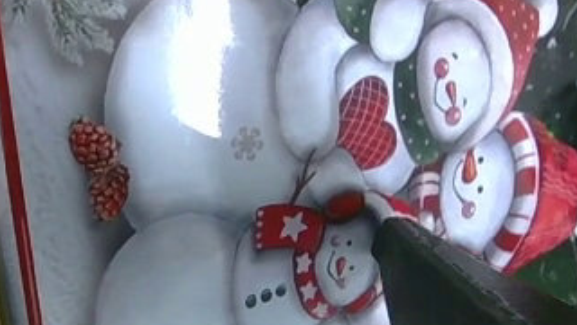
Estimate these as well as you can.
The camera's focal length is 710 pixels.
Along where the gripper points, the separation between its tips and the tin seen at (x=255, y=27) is 3cm.
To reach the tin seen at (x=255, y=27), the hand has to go right.
